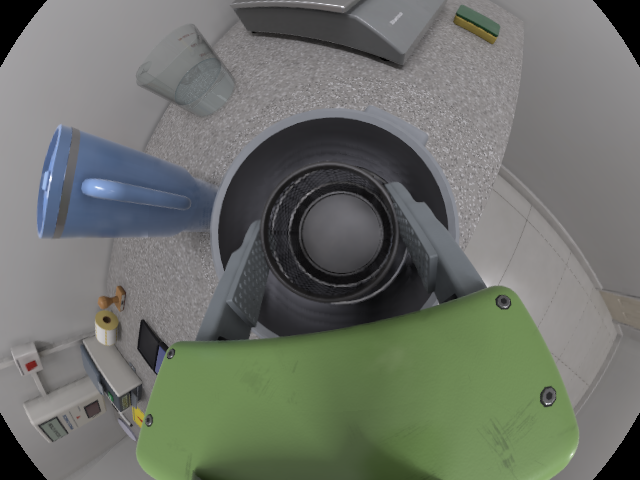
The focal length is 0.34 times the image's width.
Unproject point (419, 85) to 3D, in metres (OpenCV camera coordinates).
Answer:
(0.150, -0.233, 0.249)

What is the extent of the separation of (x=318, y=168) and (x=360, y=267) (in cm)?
11.8

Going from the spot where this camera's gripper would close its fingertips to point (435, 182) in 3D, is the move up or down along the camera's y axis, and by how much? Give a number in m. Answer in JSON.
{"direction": "up", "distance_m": 0.019}

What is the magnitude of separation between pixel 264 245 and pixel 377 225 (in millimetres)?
121

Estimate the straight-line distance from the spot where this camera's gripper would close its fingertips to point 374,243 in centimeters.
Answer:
8.3

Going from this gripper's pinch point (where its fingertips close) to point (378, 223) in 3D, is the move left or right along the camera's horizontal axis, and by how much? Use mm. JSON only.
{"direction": "right", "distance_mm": 53}

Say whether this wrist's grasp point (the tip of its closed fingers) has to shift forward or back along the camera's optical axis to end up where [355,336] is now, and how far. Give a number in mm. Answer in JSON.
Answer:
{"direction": "back", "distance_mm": 100}

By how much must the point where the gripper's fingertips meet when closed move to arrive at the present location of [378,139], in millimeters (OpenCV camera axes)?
(39, -57, 3)

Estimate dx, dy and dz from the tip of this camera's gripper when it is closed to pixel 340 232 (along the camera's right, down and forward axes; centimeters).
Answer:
(1.6, 1.1, 7.0)

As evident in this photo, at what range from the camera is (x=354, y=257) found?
0.213 meters

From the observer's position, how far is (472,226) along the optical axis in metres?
0.242

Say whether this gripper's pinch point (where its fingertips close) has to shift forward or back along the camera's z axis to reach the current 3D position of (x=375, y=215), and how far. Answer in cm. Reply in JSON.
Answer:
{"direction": "forward", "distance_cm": 6.3}

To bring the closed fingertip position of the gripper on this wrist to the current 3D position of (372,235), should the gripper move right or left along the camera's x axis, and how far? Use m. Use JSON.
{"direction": "right", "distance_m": 0.047}

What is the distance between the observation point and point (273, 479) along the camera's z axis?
22 mm

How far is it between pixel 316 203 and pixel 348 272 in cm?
7.6

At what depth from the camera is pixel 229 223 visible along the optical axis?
16.6 centimetres

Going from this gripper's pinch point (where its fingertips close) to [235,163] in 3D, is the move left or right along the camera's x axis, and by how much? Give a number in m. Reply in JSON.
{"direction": "left", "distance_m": 0.066}

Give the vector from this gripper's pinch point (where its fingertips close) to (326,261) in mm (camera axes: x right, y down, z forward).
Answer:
(2, 40, 73)

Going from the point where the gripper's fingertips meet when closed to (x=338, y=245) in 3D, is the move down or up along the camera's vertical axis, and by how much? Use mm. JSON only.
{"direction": "down", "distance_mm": 24}

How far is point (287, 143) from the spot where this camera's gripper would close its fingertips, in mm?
69
